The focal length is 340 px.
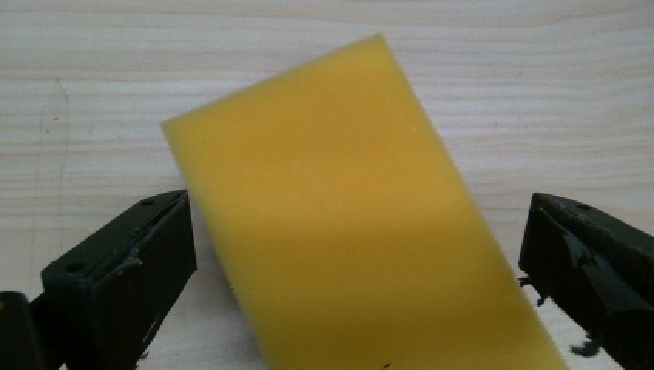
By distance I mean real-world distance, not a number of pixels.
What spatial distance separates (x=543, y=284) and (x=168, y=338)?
0.112 m

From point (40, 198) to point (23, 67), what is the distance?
0.165 feet

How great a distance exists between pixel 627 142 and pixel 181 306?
185 millimetres

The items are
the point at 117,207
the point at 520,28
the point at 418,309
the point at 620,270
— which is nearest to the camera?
the point at 620,270

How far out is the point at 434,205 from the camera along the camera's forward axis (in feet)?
0.292

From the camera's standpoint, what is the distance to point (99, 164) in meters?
0.118

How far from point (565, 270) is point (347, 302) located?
0.164 feet

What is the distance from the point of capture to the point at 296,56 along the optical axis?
0.133 m

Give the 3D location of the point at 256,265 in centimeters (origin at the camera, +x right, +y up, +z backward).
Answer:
(-1.8, -2.1, -8.6)

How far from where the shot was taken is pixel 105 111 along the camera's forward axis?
0.122 metres

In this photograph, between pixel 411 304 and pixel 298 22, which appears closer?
pixel 411 304

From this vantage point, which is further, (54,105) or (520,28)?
(520,28)

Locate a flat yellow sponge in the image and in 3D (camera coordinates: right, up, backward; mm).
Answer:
(347,208), at (5, -6, -88)

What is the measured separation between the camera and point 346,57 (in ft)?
0.308

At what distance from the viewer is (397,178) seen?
9.0cm

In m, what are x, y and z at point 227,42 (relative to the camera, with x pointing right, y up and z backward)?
(-0.039, 0.056, -0.131)

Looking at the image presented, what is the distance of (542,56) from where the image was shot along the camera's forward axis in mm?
143

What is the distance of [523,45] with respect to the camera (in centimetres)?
14.3
